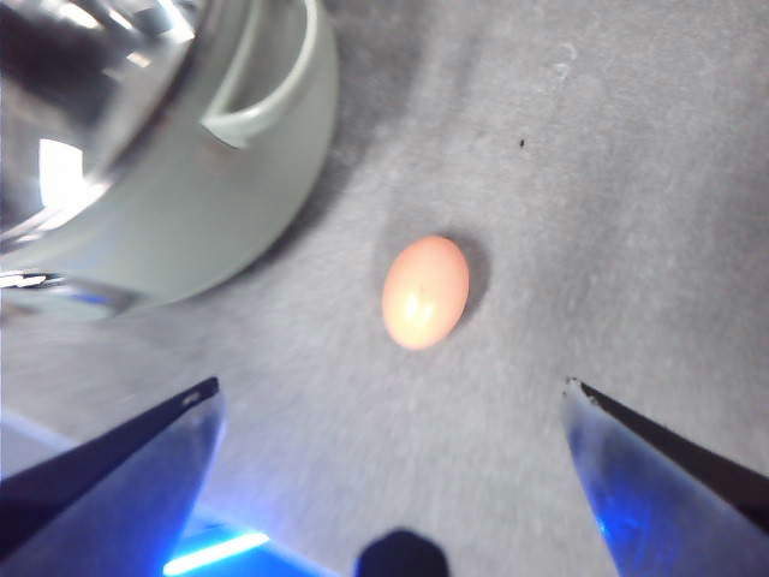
[request] If the egg at 425,291 slid into the lid, which way would the lid get knocked from the camera's view, left or right?
[reply] Left.
[request] A mislabeled point sits on the lid although it was supposed to mark the egg at 425,291. Is the mistake an offset to the left or right?
[reply] Left.
[request] Picture a shutter sliding up over the image from the bottom. Which gets covered first: the egg at 425,291 or the lid?
[reply] The egg.
[request] In OpenGL-style texture coordinates with v = 0 at the bottom of the image, which has the smaller v, the lid or the egg at 425,291?
[reply] The egg.
